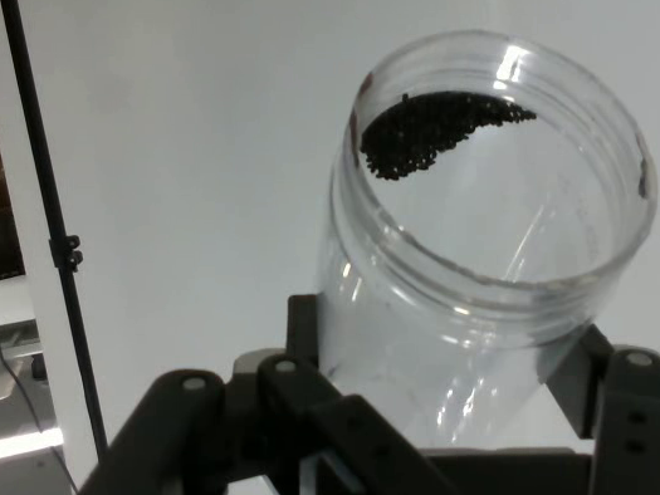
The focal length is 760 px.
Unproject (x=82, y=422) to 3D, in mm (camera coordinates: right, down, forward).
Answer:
(-363, 258, 1121)

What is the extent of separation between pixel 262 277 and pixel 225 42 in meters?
0.34

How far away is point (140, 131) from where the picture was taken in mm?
1050

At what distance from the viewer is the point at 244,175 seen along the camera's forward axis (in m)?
1.08

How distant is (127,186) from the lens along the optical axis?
3.496 ft

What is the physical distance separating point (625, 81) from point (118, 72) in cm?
70.4

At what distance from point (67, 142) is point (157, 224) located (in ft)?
0.54

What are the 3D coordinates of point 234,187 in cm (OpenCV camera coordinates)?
(-13.6, -8.5, 107.9)

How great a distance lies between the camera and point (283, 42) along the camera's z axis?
1.04m

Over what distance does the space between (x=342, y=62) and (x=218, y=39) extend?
0.17 metres

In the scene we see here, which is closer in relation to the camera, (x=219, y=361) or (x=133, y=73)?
(x=133, y=73)

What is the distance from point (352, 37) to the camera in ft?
3.42

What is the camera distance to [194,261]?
109.8 cm

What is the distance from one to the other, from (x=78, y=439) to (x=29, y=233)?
1.033 ft

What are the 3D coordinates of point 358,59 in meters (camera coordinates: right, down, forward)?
(0.040, -0.260, 1.049)

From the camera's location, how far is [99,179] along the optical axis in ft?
3.48

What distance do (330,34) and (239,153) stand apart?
0.21 m

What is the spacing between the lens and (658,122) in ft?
3.59

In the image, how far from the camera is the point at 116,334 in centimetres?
111.2

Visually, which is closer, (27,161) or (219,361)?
(27,161)
